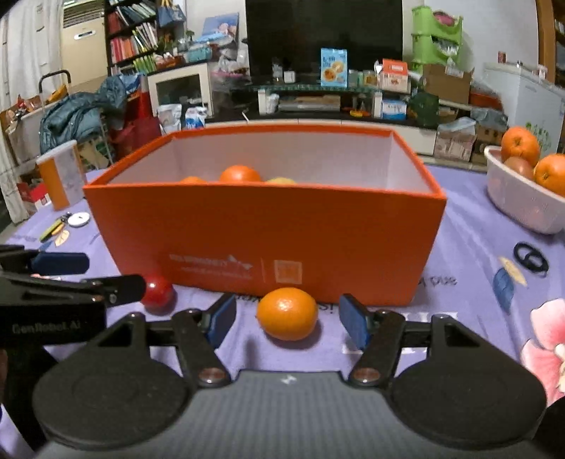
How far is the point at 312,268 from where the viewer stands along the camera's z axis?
18.2 cm

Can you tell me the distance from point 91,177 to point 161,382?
679mm

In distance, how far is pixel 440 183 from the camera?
39.0cm

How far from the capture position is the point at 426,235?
0.15 meters

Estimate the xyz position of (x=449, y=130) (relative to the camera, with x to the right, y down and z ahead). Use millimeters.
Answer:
(909, -603, 1239)

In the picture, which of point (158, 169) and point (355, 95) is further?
point (355, 95)

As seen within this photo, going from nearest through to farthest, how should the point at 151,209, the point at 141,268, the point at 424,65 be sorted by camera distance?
the point at 151,209 < the point at 141,268 < the point at 424,65

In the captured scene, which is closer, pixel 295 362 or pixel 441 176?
pixel 295 362

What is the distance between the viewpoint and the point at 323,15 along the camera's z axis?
47.87 inches

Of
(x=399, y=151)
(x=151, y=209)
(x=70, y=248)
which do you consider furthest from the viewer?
(x=70, y=248)

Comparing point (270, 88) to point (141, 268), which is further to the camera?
point (270, 88)

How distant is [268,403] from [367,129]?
29.2 centimetres

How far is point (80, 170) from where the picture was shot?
40.1 centimetres

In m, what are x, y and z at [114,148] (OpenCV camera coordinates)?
(-1.042, -0.504, 1.228)

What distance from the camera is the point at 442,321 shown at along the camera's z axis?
3.10 inches

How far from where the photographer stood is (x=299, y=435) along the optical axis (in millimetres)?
38

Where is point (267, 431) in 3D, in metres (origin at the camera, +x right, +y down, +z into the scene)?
(-0.005, 0.036, 0.038)

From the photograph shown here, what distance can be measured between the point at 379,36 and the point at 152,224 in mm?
1746

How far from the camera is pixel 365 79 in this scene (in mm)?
1299

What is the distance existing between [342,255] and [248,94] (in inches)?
67.06

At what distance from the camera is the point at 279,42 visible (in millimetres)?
1373

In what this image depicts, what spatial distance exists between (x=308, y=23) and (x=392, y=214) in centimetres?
173.4

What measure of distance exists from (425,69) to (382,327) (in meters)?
1.78
